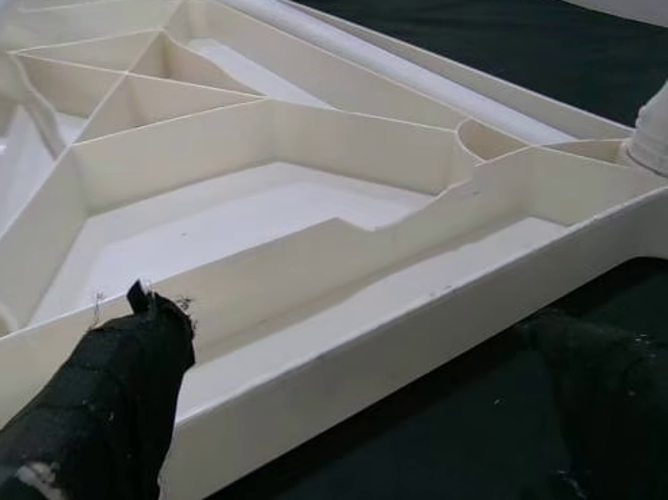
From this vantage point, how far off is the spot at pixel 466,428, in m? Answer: 0.158 metres.
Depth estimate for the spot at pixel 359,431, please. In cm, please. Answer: 15.7 centimetres.
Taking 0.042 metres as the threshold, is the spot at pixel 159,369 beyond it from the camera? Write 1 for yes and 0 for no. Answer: 1
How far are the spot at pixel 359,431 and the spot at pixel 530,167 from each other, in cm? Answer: 13.7 centimetres.
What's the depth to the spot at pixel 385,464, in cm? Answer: 14.9 centimetres.
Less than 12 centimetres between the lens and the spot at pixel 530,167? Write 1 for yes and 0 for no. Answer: 0
